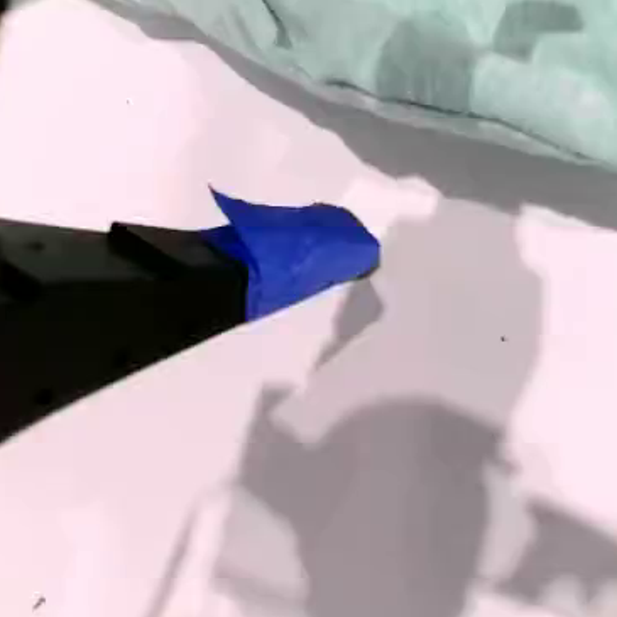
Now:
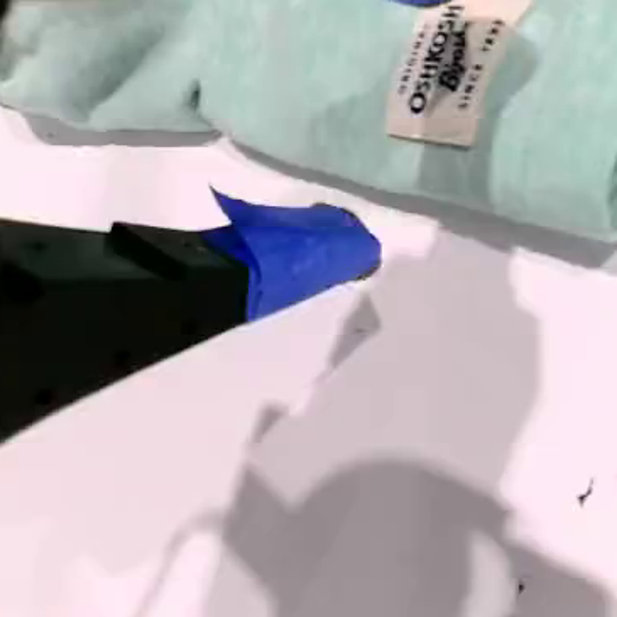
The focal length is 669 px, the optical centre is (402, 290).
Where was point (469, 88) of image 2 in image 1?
moved
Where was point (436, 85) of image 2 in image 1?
moved
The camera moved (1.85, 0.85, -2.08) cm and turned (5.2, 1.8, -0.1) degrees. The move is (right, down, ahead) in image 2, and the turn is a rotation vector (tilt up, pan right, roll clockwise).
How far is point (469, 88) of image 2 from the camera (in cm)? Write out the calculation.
In image 1: it moved, so can't triangulate
Depth ≈ 9.7 cm
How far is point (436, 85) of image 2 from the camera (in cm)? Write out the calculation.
In image 1: it moved, so can't triangulate
Depth ≈ 10.0 cm
